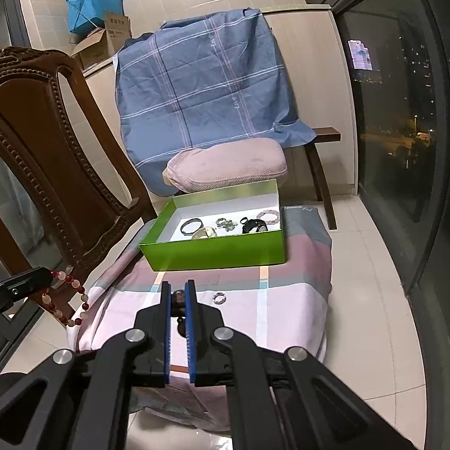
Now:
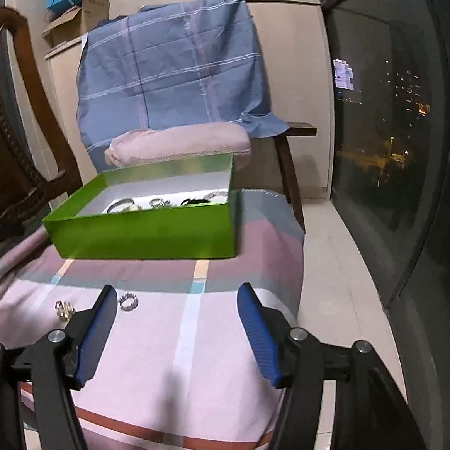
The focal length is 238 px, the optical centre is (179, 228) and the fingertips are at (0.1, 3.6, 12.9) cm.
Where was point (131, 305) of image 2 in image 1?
[222, 300]
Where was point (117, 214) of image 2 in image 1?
[194, 237]
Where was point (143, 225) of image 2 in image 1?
[217, 245]
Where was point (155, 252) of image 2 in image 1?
[228, 262]
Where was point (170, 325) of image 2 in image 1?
[249, 310]
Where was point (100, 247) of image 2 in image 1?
[185, 262]
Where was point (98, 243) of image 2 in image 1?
[183, 259]
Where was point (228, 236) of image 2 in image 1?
[279, 248]
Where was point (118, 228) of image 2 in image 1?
[197, 248]
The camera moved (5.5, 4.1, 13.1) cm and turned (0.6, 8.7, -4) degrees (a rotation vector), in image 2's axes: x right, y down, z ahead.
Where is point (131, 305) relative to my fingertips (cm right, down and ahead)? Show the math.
Same point in image 1: (222, 300)
Lens distortion: too large to triangulate
Depth by eye ≈ 24.2 cm
Right of the camera ≈ -5.1 cm
Down from the camera ≈ 8.2 cm
From the fingertips = (right, down, depth) - fingertips = (-5.1, 8.2, 24.2) - (0.1, 3.6, 12.9) = (-5.2, 4.6, 11.3) cm
Between the fingers? no
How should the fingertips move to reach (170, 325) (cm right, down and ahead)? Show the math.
Same point in image 1: (249, 310)
Lens distortion: too large to triangulate
Depth by eye ≈ 21.2 cm
Right of the camera ≈ -0.8 cm
Down from the camera ≈ 9.2 cm
From the fingertips = (right, down, depth) - fingertips = (-0.8, 9.2, 21.2) - (0.1, 3.6, 12.9) = (-0.9, 5.6, 8.3) cm
Between the fingers? no
